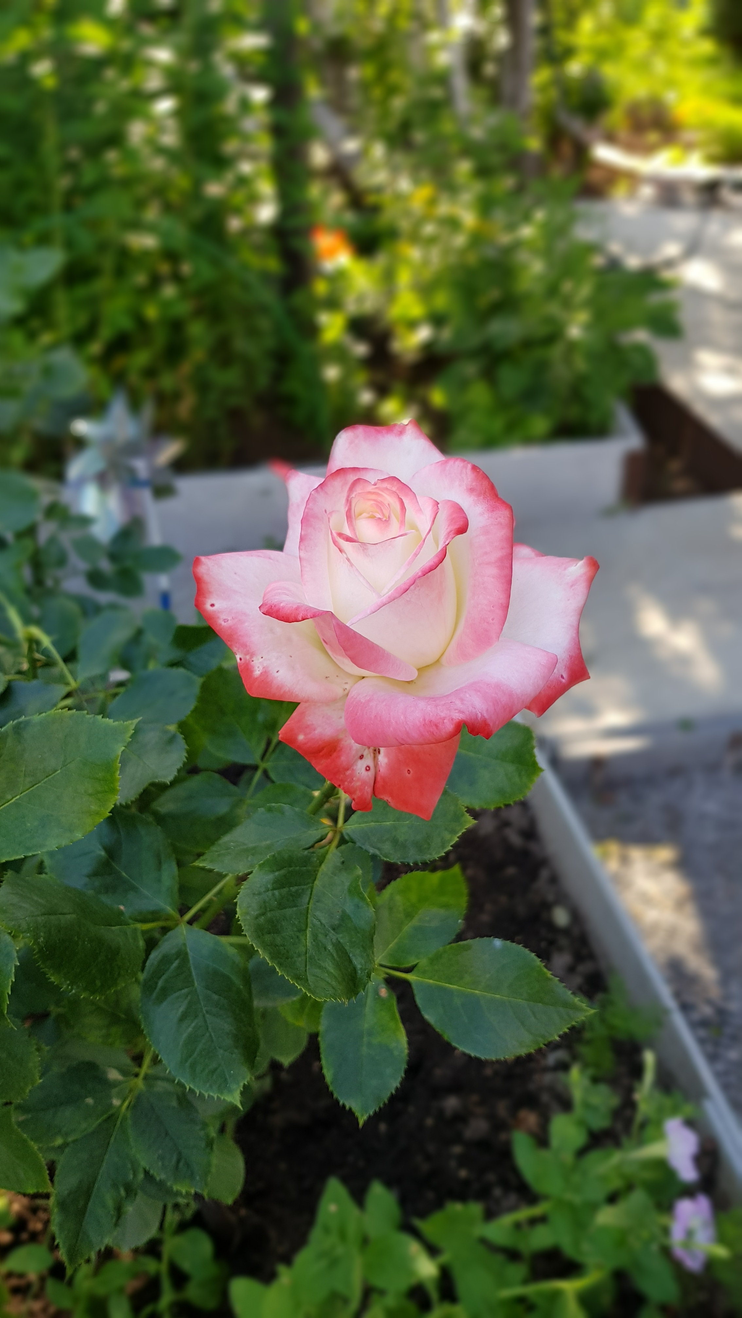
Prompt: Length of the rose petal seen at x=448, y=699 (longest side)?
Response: That's around 5.5cm.

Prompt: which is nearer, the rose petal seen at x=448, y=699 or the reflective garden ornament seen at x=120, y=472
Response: The rose petal, it seems.

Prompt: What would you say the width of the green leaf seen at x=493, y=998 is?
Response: Around 3.5cm, I'd say.

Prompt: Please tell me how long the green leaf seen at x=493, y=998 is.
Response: About 5.2cm.

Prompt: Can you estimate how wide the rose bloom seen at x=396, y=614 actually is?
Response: 8.9cm, roughly.

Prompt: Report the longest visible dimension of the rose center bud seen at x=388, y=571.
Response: Roughly 5.3cm.

